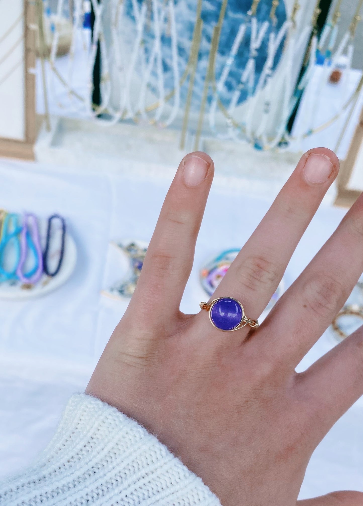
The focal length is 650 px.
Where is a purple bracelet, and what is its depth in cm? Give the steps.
Pixel: (24, 249)
Opposite edges: (30, 213), (31, 283)
Size in pixels = √((31 - 30)² + (283 - 213)²) = 70 px
Actual size ≈ 8.1 cm
Distance = focal length · actual size / size in pixels = 650 · 8.1 / 70 = 75.2 cm
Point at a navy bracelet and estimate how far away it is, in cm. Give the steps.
Pixel: (48, 245)
Opposite edges: (50, 276), (57, 214)
Size in pixels = √((57 - 50)² + (276 - 214)²) = 62 px
Actual size ≈ 7.1 cm
Distance = focal length · actual size / size in pixels = 650 · 7.1 / 62 = 74.4 cm
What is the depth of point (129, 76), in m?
0.85
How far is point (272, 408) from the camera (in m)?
0.54
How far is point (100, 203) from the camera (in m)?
0.86
